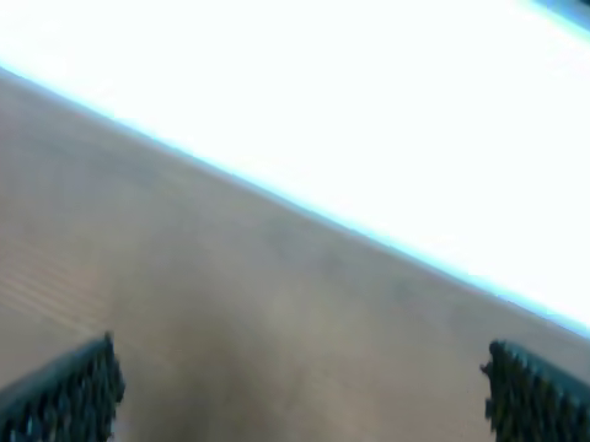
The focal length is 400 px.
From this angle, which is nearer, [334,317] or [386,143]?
[334,317]

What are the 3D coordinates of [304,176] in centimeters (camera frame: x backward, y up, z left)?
(-60.8, 6.8, -1.5)

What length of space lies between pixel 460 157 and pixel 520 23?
173 mm

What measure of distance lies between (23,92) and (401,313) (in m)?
0.63

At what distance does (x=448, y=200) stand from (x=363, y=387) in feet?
0.99

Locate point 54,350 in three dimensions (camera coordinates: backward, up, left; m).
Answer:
(-0.343, -0.109, 0.202)

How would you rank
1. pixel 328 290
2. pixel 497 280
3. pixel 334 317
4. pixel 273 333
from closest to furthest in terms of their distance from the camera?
pixel 273 333, pixel 334 317, pixel 328 290, pixel 497 280

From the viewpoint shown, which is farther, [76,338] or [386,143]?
[386,143]

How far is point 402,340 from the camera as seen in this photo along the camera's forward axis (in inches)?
19.68

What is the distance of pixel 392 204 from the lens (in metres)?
0.60

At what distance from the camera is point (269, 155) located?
0.60 meters

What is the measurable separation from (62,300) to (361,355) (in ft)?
1.03

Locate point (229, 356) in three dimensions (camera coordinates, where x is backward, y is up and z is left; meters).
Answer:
(-0.397, -0.134, 0.065)

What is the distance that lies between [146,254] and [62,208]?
11.0cm

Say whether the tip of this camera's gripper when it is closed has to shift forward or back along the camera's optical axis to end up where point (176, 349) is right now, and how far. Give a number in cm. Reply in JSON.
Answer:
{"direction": "forward", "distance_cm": 28.8}

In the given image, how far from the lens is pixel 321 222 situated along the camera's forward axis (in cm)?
63.0

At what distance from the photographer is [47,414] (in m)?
0.07

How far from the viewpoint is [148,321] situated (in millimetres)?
394

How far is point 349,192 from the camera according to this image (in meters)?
0.61

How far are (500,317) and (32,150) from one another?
0.71 metres

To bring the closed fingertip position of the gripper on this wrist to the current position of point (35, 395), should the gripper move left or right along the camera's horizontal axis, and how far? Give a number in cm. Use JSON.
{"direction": "left", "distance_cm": 4.9}

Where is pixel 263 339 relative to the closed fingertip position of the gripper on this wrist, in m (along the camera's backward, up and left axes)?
(-0.331, -0.092, 0.037)

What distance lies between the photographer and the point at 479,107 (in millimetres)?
499

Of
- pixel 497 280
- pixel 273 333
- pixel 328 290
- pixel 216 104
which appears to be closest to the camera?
pixel 273 333

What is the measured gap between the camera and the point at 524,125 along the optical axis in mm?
500

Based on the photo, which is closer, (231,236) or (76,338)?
(76,338)

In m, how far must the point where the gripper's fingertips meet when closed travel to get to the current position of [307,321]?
0.38
